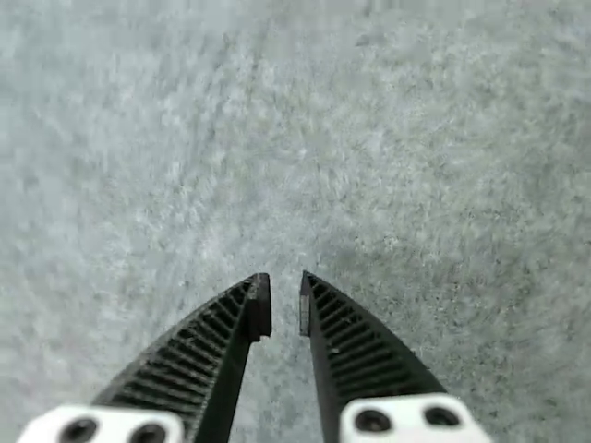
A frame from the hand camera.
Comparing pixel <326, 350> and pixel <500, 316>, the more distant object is pixel <500, 316>.
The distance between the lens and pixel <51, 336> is 6.4 inches.
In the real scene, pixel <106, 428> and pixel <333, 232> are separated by 4.0 inches, point to point.
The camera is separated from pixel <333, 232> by 6.1 inches.
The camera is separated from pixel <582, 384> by 5.5 inches.
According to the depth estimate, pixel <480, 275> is 5.9 inches from the camera.
